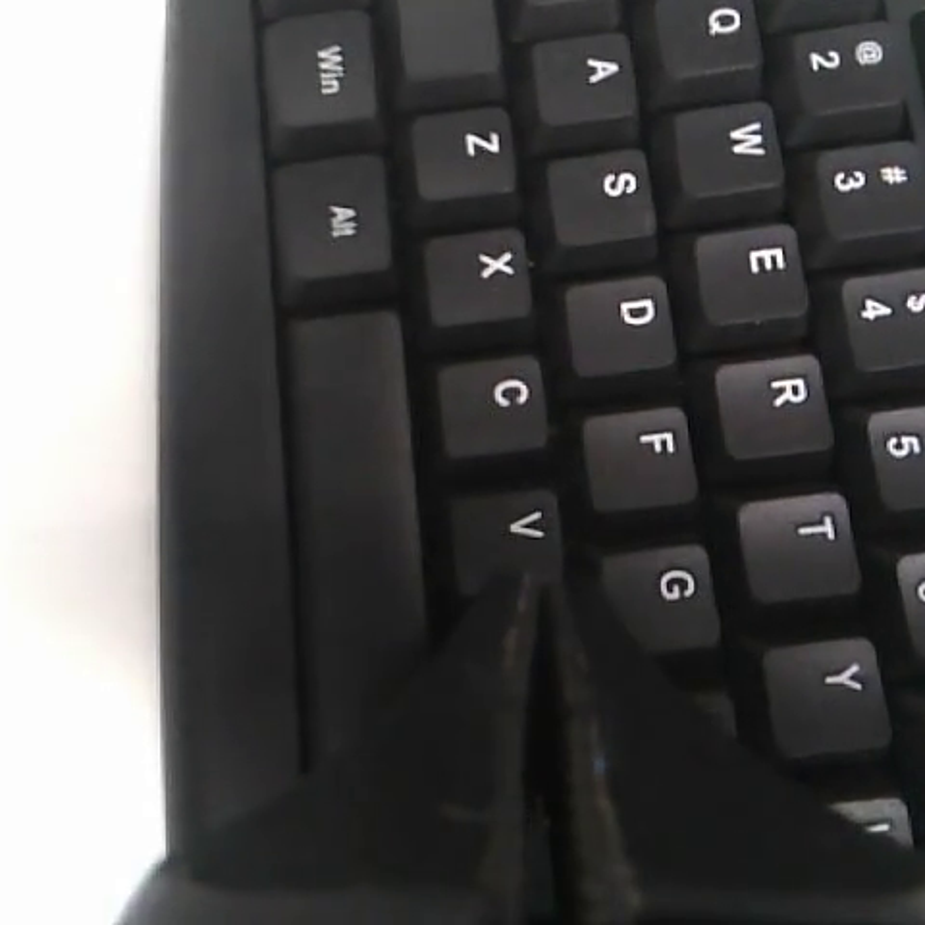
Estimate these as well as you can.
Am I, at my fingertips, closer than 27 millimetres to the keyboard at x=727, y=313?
no

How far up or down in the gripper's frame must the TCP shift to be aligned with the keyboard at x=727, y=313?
42 millimetres up

